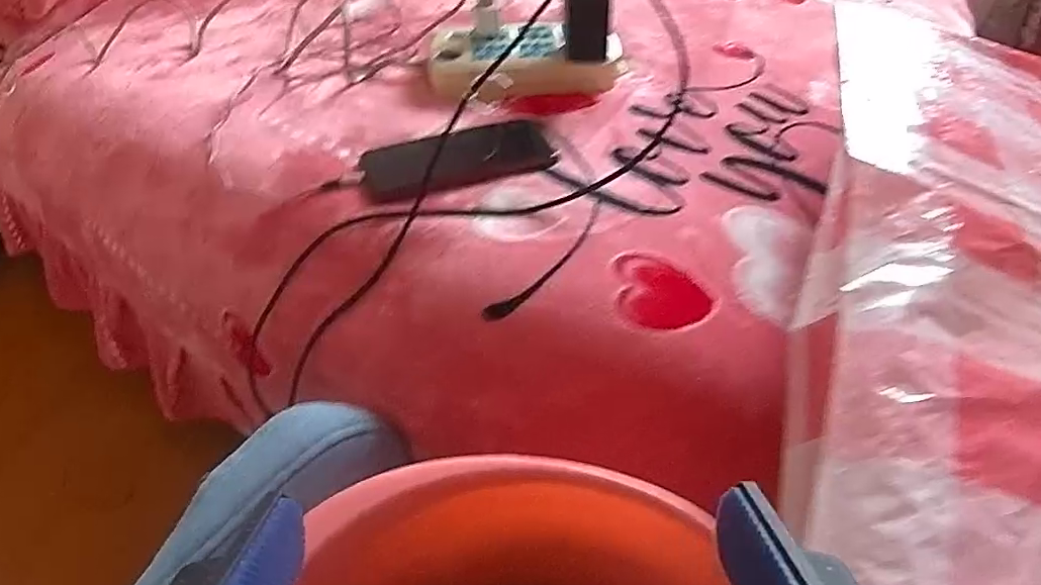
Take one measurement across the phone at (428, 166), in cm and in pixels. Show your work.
Physical span ≈ 13.9 cm
Edges: (362, 180), (549, 141)
Span in the image = √((549 − 362)² + (180 − 141)²) = 191 px
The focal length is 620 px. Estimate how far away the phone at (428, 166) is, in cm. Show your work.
Depth = focal length × physical span ÷ span in the image = 620 × 13.9 ÷ 191 = 45.1 cm
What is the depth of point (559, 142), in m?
0.45
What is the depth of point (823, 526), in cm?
16.0
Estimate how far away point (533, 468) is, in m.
0.24
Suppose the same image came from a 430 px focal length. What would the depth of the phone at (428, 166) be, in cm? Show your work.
Depth = focal length × physical span ÷ span in the image = 430 × 13.9 ÷ 191 = 31.3 cm
